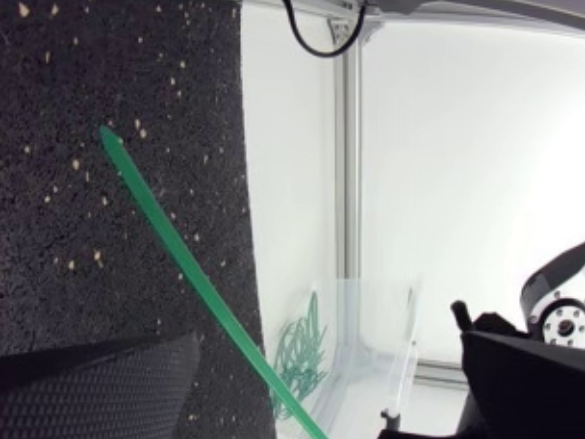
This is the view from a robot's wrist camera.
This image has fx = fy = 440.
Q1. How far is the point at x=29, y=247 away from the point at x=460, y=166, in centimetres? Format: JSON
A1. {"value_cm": 68.4}

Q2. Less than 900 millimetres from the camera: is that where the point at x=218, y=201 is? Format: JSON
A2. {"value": true}

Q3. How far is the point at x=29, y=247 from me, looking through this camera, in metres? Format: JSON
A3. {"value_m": 0.199}

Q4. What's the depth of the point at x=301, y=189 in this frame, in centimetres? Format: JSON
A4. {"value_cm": 61.3}

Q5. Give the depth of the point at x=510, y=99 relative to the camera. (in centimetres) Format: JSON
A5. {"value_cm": 64.8}

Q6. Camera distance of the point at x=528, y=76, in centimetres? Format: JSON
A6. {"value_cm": 62.3}

